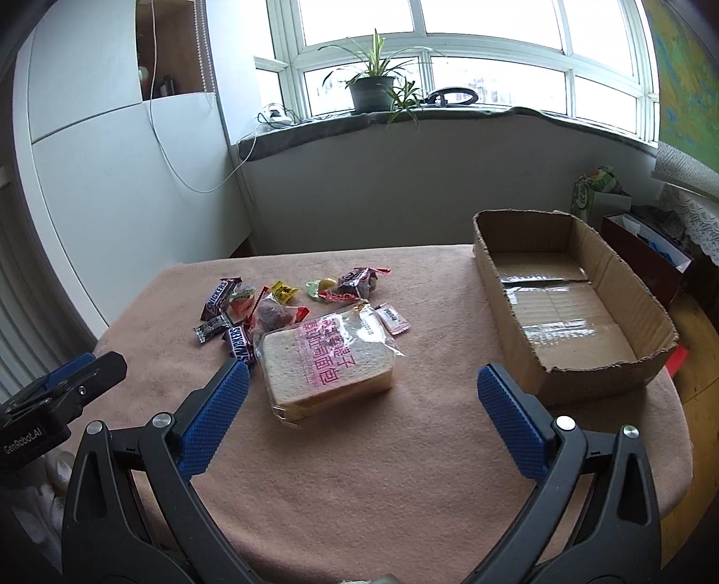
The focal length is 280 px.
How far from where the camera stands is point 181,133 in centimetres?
53.3

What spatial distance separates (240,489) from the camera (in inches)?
6.10

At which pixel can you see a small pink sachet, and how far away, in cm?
(392, 318), 29.0 cm

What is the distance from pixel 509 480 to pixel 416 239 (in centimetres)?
78.2

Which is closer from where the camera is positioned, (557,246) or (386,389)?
(386,389)

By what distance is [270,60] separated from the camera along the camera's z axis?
92.6cm

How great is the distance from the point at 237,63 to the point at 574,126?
3.768 feet

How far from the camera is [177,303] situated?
0.383 m

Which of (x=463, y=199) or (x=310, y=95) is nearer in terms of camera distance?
(x=463, y=199)

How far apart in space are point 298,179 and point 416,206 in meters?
0.367

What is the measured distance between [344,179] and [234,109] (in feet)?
1.568

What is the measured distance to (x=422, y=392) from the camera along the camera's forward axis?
0.217m

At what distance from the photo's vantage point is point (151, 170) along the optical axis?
1.512 ft

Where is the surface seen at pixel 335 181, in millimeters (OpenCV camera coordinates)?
(-77, -302, 781)

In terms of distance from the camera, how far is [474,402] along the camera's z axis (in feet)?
0.646

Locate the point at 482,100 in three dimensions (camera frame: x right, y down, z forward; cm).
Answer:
(66.6, -100.2, 116.7)

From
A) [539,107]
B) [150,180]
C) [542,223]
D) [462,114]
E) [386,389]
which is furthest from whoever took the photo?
[539,107]

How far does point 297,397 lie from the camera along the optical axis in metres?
0.192
